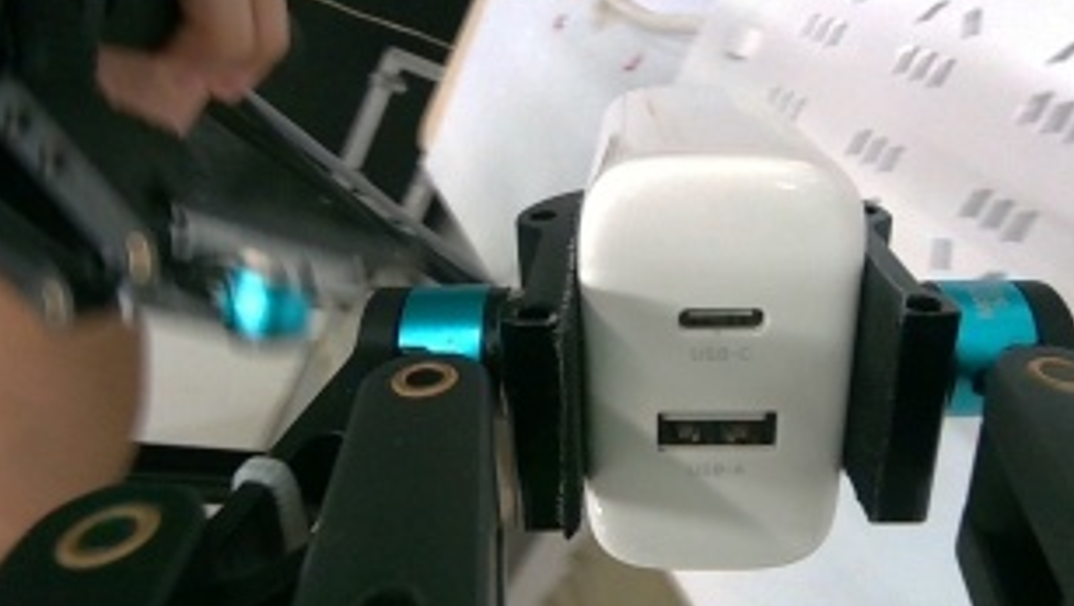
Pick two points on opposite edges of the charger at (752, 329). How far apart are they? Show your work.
Actual size ≈ 3.2 cm
Edge pixels: (585, 329), (851, 329)
Apparent size = 851 − 585 = 266 px
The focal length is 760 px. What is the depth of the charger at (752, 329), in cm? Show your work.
Distance = focal length × actual size ÷ apparent size = 760 × 3.2 ÷ 266 = 9.1 cm
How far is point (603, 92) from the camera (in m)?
0.385
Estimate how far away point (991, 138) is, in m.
0.181
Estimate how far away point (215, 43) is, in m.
0.190
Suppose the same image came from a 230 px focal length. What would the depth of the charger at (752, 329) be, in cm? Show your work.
Distance = focal length × actual size ÷ apparent size = 230 × 3.2 ÷ 266 = 2.8 cm
